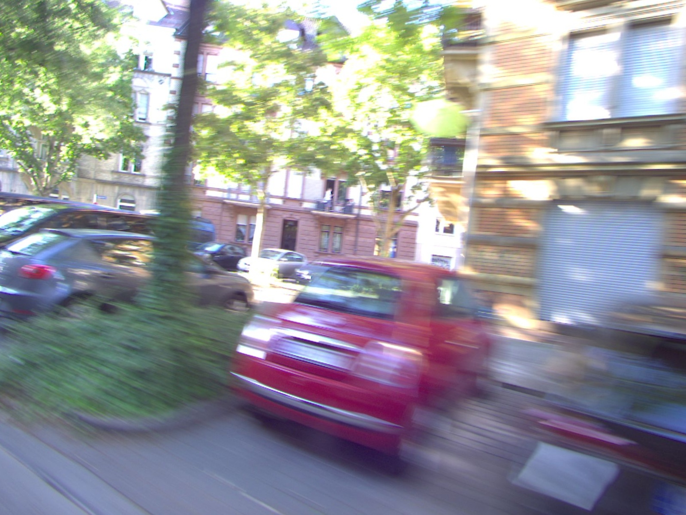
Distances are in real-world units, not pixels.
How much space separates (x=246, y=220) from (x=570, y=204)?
87.4ft

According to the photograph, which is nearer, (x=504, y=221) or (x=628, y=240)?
(x=628, y=240)

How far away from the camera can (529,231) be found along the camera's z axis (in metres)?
9.03

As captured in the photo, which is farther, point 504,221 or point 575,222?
point 504,221

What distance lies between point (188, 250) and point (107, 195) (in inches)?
1251

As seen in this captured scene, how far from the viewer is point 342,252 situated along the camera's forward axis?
32530mm

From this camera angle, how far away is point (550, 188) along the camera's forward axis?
8.84 metres

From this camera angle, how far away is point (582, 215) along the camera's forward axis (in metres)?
8.68

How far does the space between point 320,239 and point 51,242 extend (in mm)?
26609

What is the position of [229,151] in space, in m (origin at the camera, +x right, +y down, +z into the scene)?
(-3.40, -3.04, 12.92)

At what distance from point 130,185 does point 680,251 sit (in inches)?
1296

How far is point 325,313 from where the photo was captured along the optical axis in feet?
10.6

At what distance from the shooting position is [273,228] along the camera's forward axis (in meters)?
32.3

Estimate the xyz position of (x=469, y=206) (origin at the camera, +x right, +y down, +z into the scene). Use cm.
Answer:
(292, -114, 968)

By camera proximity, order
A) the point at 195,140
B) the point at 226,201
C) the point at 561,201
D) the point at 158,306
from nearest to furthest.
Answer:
the point at 158,306 → the point at 195,140 → the point at 561,201 → the point at 226,201

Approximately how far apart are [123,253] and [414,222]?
91.5 ft

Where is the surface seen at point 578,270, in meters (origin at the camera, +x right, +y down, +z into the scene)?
(4.95, 0.27, 8.68)

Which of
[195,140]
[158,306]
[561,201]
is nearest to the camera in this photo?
[158,306]

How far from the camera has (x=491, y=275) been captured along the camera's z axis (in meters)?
9.39

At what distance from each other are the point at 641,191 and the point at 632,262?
4.34 ft

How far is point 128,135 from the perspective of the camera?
26.5 metres

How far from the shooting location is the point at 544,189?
29.3 ft
